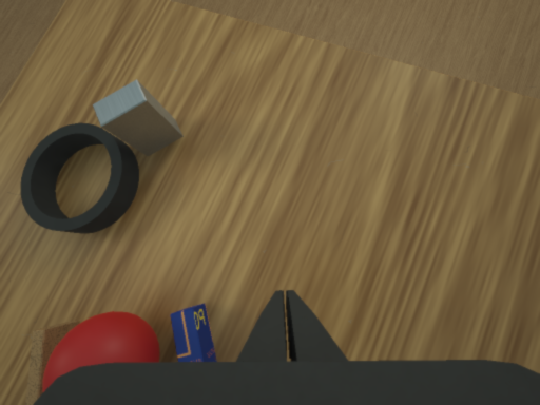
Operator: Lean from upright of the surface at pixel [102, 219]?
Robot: 1°
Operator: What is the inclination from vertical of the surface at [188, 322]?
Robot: 89°
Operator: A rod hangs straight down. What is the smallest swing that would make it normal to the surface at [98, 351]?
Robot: 37°
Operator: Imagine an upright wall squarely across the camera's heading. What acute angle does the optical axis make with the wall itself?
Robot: 14°
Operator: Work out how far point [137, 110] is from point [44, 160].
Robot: 121 millimeters
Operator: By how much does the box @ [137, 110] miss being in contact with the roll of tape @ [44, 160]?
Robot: 11 millimeters
